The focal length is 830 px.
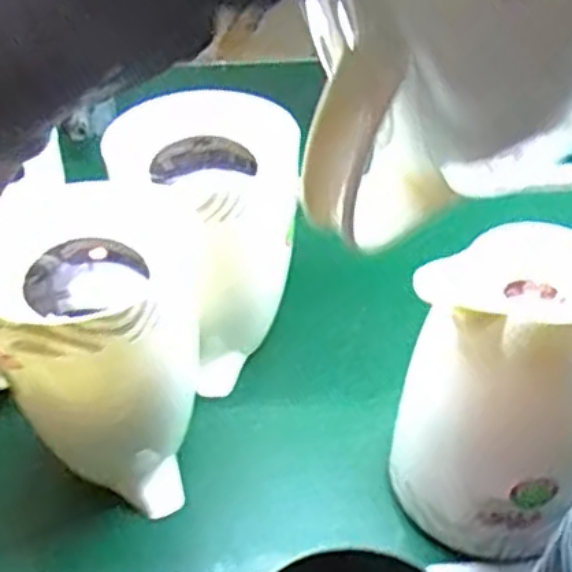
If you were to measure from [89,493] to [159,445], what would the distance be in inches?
2.83

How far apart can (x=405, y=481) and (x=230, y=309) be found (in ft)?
0.76

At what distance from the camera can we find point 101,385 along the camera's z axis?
1.987 feet

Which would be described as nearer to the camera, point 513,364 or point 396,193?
point 396,193

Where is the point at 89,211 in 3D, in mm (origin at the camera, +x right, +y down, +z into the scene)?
(-163, -62, 690)

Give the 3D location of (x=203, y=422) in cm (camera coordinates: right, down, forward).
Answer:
(-7.5, 12.4, 75.1)

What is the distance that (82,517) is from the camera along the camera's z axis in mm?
682

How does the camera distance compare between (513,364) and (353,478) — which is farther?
(353,478)

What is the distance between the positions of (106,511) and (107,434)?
0.07 meters

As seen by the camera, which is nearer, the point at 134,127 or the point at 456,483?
the point at 456,483

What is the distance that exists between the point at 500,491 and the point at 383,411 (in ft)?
0.57

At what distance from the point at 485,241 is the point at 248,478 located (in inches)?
11.49

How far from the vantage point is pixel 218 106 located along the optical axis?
0.75 m

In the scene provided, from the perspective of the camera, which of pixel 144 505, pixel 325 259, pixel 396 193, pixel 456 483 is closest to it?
pixel 396 193

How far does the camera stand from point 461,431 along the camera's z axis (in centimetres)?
59.4

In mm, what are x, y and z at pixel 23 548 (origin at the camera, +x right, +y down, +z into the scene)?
(-210, 210, 654)

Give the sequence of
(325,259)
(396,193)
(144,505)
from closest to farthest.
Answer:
(396,193) → (144,505) → (325,259)

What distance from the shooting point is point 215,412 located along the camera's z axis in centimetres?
76.6

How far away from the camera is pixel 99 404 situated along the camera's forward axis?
0.63 meters

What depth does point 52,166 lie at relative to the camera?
647 mm

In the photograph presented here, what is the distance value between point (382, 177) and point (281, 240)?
1.270 feet

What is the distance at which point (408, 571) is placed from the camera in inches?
21.02

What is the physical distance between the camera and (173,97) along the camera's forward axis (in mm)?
739
